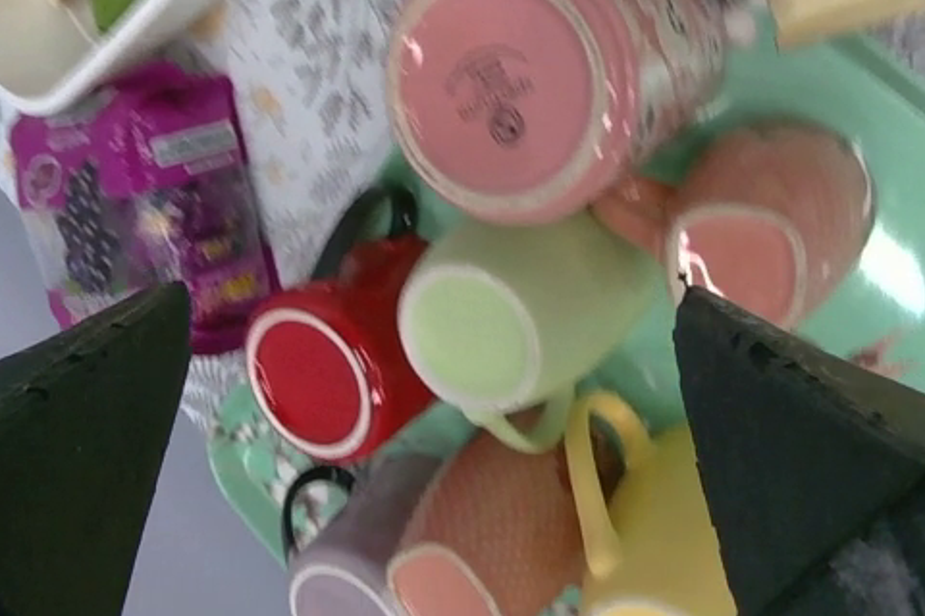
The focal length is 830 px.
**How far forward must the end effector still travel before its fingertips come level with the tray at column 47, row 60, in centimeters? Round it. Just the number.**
27

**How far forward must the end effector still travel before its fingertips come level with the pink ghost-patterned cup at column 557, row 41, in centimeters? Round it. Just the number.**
10

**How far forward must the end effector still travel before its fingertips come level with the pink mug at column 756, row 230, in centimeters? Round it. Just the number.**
7

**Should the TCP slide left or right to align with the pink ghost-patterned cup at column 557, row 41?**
right

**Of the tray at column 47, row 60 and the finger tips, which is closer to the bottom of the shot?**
the finger tips

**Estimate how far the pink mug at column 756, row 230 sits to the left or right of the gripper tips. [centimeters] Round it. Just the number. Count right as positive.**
10

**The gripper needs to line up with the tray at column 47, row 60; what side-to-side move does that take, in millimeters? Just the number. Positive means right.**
-220

